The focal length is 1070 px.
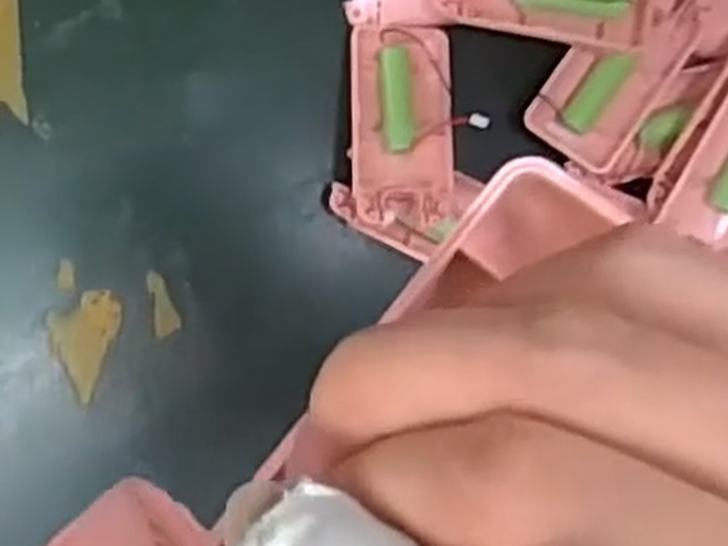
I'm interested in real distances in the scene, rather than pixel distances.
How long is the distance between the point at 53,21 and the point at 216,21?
0.075 meters

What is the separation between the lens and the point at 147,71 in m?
0.482

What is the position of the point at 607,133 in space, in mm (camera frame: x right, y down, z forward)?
(109, -64, 495)

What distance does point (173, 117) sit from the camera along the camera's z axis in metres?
0.486

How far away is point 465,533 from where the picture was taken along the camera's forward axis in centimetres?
12.1

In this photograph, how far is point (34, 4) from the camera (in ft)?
1.530

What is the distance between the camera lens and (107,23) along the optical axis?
0.476 meters

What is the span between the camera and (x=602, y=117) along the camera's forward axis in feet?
1.625

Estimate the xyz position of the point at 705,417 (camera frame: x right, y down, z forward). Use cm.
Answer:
(3.7, 1.6, 12.6)

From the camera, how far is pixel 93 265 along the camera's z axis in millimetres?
483

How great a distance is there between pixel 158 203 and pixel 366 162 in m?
0.097

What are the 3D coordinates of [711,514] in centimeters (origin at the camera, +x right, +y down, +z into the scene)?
(3.6, 2.5, 12.0)

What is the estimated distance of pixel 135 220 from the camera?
1.589 ft

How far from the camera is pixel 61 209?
47.8cm
